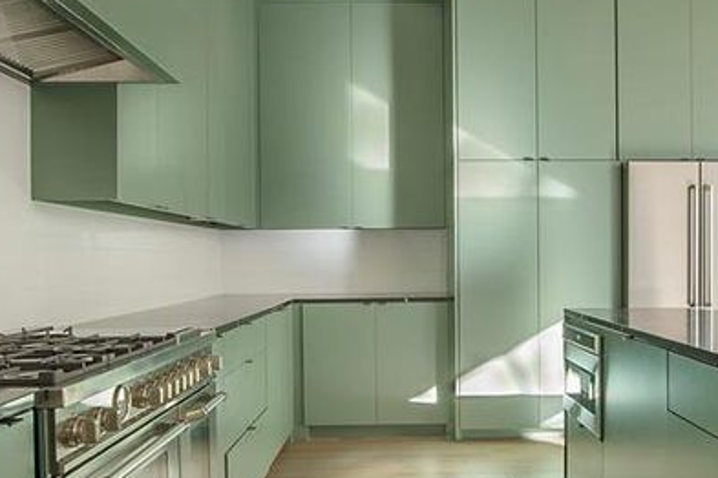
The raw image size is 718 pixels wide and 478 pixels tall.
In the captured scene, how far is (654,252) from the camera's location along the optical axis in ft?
14.3

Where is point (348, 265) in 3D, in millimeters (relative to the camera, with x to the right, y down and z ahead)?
(-60, 196, 5373)

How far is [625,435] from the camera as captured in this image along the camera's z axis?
7.89 ft

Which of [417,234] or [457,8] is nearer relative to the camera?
[457,8]

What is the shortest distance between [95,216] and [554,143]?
270 cm

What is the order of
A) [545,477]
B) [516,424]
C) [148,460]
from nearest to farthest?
1. [148,460]
2. [545,477]
3. [516,424]

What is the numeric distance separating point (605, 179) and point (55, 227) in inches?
124

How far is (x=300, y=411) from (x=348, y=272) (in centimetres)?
112

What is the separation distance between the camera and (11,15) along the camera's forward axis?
78.4 inches

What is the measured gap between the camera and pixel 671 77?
449cm

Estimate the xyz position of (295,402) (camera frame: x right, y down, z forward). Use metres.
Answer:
(-0.38, 1.03, 4.67)

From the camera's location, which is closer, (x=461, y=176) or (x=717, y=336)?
(x=717, y=336)

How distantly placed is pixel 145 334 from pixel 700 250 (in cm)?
337

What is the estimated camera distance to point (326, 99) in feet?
16.3

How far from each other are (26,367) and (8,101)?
124 centimetres

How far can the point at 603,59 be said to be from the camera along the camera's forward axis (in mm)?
4507

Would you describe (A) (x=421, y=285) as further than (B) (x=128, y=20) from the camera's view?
Yes

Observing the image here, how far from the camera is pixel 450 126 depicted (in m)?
4.66

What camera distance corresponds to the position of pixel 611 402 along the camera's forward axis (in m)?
2.58

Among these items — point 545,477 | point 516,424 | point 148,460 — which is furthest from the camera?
point 516,424

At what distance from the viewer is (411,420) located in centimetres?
468

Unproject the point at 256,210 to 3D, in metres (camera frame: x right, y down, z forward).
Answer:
(-0.66, -0.18, 5.01)

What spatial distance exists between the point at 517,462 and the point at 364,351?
3.93 feet
